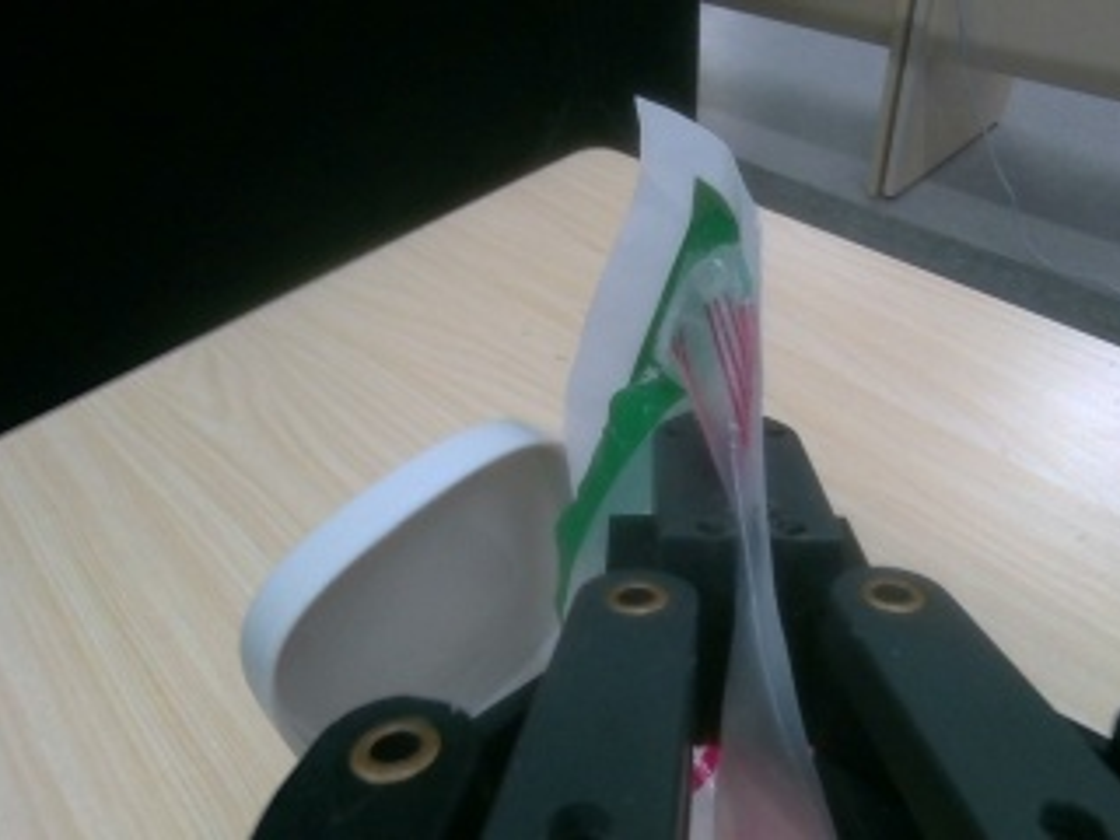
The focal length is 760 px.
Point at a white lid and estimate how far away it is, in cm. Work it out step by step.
Position in the image: (404, 607)
Edge pixels: (263, 707), (557, 511)
Size in pixels = √((557 - 263)² + (707 - 511)²) = 353 px
Real size ≈ 6.6 cm
Distance = focal length × real size / size in pixels = 760 × 6.6 / 353 = 14.2 cm
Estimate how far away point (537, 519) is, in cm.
16.1
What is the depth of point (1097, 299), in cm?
155.8
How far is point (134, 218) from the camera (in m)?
0.527
